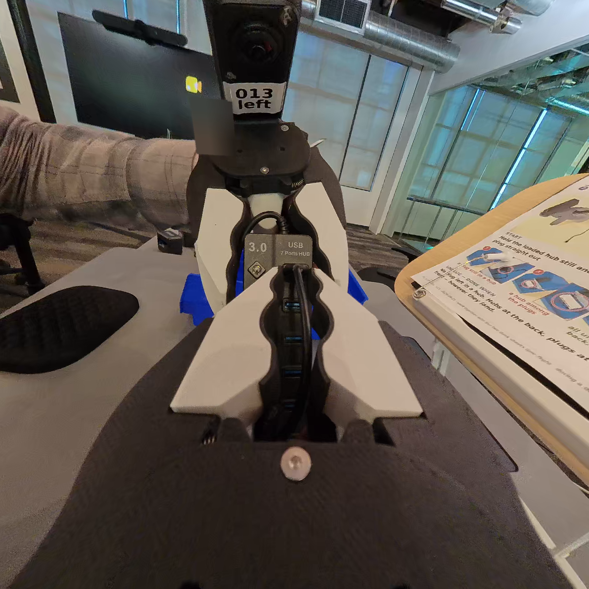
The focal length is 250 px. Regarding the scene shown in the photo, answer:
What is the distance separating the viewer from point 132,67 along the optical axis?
2.772m

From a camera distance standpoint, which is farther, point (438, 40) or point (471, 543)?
point (438, 40)

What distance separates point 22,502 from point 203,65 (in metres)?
3.914

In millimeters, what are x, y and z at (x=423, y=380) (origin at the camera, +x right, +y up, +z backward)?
(37, -25, -71)

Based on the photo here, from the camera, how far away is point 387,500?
45 mm

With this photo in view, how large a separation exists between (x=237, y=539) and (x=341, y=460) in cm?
2.2

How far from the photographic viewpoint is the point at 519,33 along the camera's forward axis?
2.721 meters

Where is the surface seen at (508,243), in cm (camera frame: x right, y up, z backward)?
(22.2, 5.3, -25.6)

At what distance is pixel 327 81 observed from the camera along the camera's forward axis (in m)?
4.215

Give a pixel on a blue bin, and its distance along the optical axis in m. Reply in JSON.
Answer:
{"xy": [191, 302], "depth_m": 0.380}

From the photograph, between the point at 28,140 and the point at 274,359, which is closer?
the point at 274,359

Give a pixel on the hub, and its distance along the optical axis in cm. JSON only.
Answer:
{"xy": [277, 250], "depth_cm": 16.0}

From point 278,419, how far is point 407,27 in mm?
5191

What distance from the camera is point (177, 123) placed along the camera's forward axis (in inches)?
119.68

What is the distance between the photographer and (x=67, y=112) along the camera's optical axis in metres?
3.451

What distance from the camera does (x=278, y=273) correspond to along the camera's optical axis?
0.404 ft

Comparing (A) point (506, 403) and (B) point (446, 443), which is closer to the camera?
(B) point (446, 443)

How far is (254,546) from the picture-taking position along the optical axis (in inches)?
1.56

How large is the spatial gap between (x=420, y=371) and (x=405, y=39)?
16.822ft
